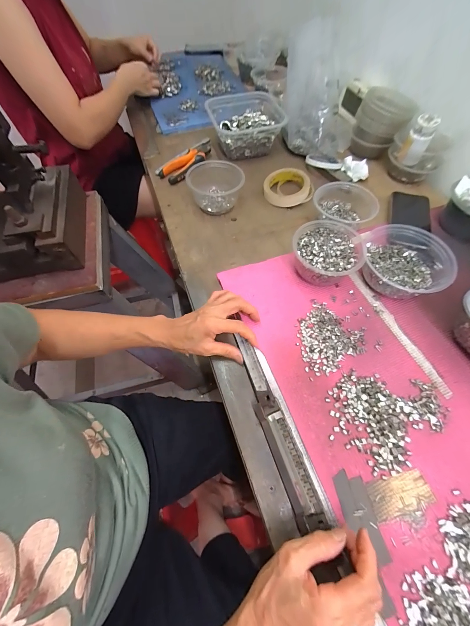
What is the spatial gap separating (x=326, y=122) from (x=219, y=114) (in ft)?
0.89

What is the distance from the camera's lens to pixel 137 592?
39.2 cm

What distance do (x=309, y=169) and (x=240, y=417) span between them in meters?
0.59

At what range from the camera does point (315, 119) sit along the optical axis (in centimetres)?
59.3

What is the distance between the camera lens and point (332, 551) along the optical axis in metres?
0.24

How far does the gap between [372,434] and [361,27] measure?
1.16 m

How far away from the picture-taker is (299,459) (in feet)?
1.00

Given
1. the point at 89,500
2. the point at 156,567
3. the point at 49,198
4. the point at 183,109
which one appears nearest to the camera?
the point at 89,500

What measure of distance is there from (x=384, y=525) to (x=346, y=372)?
0.567 ft

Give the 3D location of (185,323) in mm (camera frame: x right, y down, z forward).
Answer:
(-72, 15, 370)

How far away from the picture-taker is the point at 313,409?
0.34m

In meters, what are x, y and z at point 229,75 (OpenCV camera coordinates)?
(-0.018, -0.775, 0.822)

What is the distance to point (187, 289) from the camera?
1.501ft

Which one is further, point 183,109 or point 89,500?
point 183,109

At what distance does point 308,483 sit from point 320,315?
0.762ft

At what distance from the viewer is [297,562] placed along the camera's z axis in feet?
0.78

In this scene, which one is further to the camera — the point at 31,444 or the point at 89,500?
the point at 89,500

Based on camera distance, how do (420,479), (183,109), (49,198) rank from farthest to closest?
(183,109)
(49,198)
(420,479)

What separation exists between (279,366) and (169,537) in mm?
372

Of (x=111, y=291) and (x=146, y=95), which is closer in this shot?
(x=111, y=291)

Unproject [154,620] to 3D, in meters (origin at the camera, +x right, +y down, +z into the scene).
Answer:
(-0.120, 0.455, 0.374)

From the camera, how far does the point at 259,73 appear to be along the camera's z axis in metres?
0.77

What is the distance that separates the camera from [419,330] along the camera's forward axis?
0.40 m
